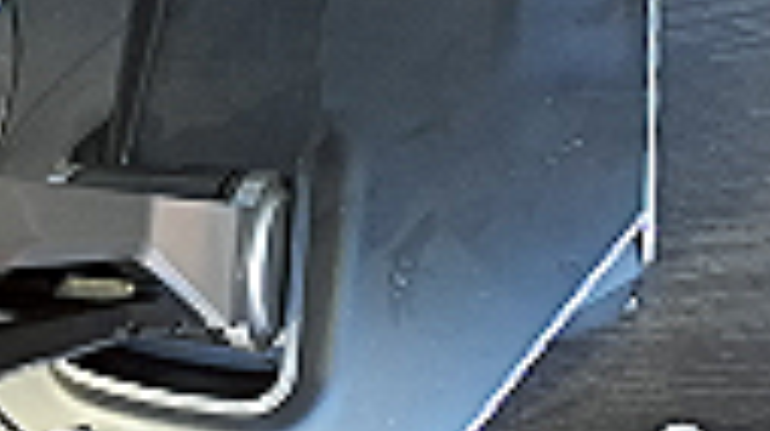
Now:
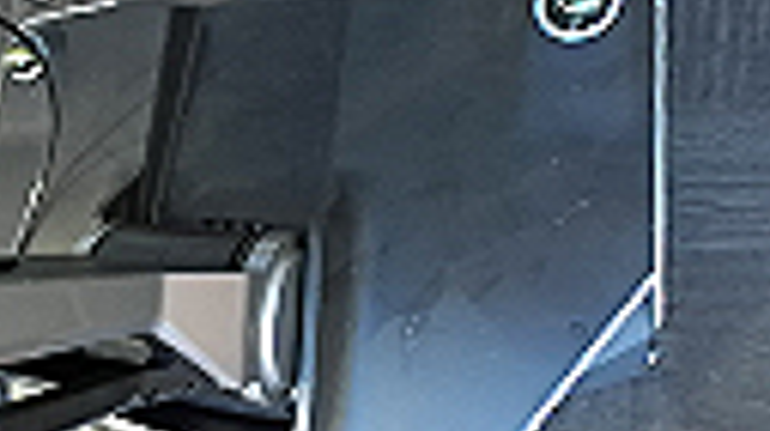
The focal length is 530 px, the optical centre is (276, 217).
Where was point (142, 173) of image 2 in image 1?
[111, 116]
